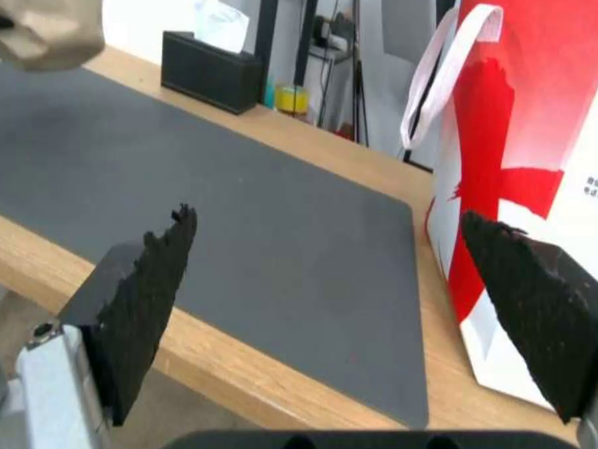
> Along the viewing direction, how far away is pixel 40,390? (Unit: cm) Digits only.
5.9
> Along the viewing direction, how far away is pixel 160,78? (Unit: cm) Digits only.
80.6
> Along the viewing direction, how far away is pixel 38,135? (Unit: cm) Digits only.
45.9
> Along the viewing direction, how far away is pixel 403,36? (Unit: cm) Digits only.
180.5
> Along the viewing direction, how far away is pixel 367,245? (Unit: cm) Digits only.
45.2
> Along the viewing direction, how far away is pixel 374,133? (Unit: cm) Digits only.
300.6
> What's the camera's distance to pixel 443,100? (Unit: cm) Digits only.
30.6
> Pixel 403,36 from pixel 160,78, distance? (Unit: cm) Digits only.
147.2
